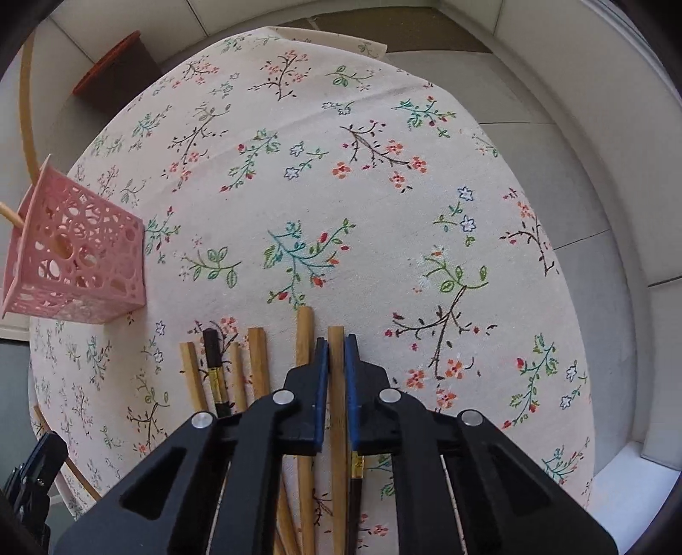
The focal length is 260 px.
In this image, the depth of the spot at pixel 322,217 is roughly 13.8cm.
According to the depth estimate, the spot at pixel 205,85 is 17.0cm from the camera.
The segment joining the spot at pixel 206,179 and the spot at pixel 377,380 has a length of 16.1cm.
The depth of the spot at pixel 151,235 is 15.5cm.
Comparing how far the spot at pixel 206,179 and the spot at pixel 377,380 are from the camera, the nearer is the spot at pixel 377,380.
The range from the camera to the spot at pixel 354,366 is 9.6cm.
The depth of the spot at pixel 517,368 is 11.0cm.
